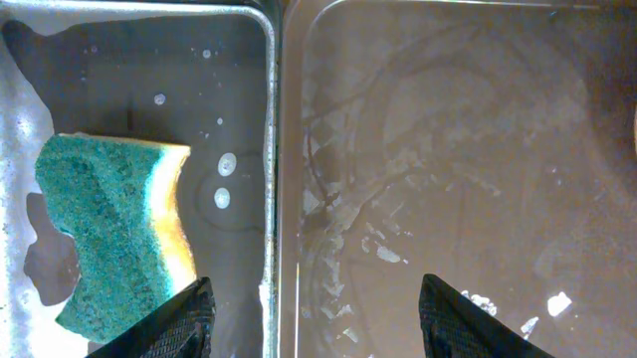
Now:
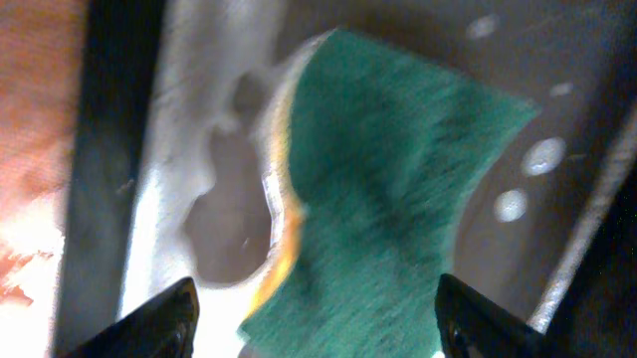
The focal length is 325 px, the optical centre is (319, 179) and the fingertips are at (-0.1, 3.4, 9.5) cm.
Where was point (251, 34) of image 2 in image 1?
[36, 141]
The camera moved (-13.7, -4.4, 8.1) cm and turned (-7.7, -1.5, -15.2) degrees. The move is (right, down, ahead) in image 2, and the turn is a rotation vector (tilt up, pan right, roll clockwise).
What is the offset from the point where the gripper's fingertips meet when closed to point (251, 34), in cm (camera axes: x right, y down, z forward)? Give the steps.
Match in image 1: (36, 141)
Lens distortion: small
With the camera's turn undone = (36, 141) rotated by (7.7, 1.5, 15.2) degrees = (65, 23)
Parallax in x = 65 - 251 = -186 px
Pixels from centre = 65 - 319 = -254 px
Depth = (focal length · move right - pixels from centre · move ahead) / parallax = (325 · (-13.7) - (-254) · 8.1) / (-186) = (-4452.5 - (-2057.4)) / (-186) = -2395.1 / (-186) = 12.9 cm
Right of the camera = (x - centre x) · depth / focal length = (251 - 319) · 12.9 / 325 = -2.7 cm
Down from the camera = (y - centre y) · depth / focal length = (34 - 179) · 12.9 / 325 = -5.8 cm
Offset = (right, down, depth) - fingertips = (-2.7, -5.8, 12.9) - (-0.1, 3.4, 9.5) = (-2.6, -9.2, 3.4) cm
Would closing now pinch that exact spot? no
